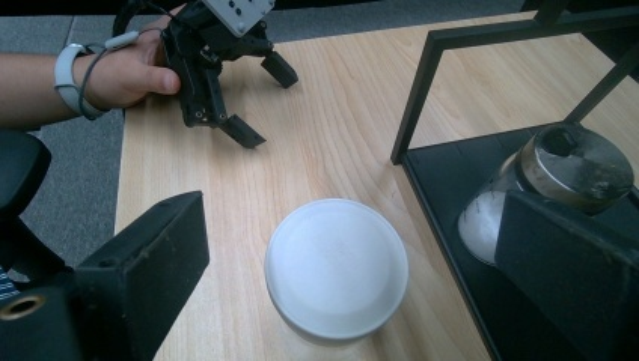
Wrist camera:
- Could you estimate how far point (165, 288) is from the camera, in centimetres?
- About 7.1 centimetres.
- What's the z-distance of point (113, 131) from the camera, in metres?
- About 1.096 metres.
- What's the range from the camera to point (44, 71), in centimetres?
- About 30.1 centimetres.
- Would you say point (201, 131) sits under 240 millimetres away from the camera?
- No.
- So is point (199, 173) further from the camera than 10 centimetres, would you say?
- Yes.
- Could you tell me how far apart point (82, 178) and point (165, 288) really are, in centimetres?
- About 115.0 centimetres.
